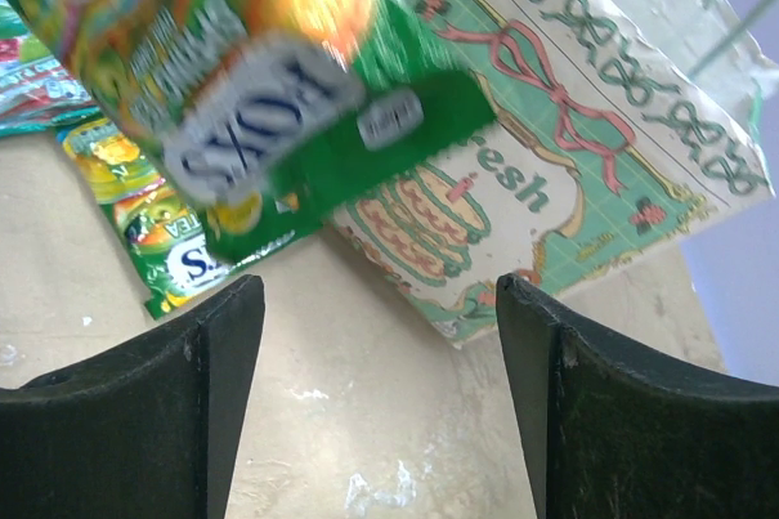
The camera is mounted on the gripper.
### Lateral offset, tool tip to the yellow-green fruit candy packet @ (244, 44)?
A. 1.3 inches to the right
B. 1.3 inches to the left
B

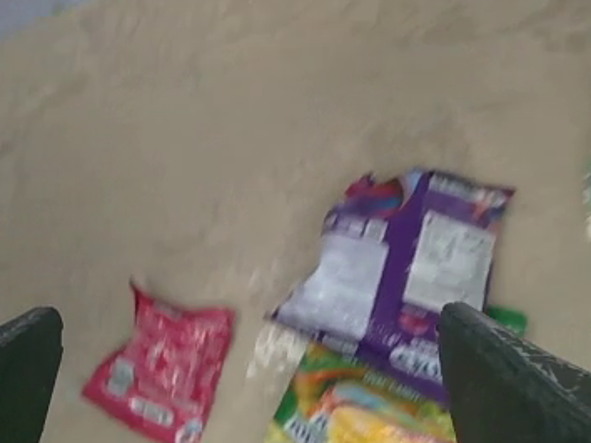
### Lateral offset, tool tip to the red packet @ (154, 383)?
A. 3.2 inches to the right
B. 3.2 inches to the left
B

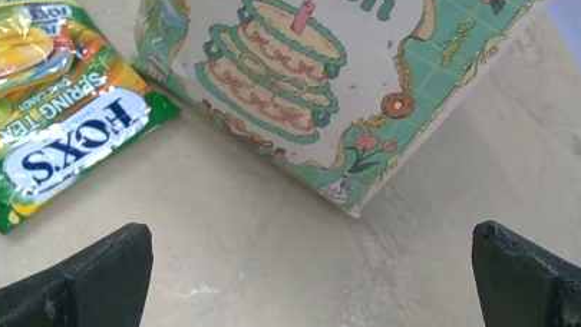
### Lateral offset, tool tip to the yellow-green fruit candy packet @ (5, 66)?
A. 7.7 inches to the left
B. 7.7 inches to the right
A

